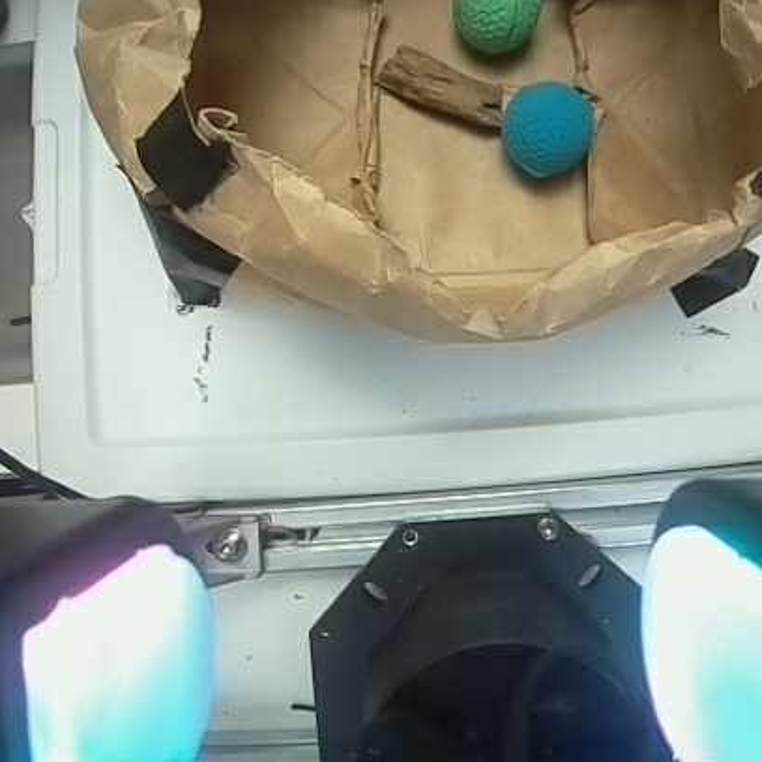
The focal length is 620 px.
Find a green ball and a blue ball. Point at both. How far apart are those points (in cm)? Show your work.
Green ball: pixel (497, 2), depth ≈ 26.4 cm
Blue ball: pixel (547, 117), depth ≈ 26.1 cm
Difference in the image plane ≈ 5.5 cm
Depth difference = 26.4 - 26.1 = 0.3 cm
Distance = sqrt(difference in the image plane^2 + depth difference^2) = sqrt(5.5^2 + 0.3^2) = 5.5 cm
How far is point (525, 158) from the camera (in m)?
0.270
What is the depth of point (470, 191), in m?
0.293
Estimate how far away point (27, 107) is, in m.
0.313
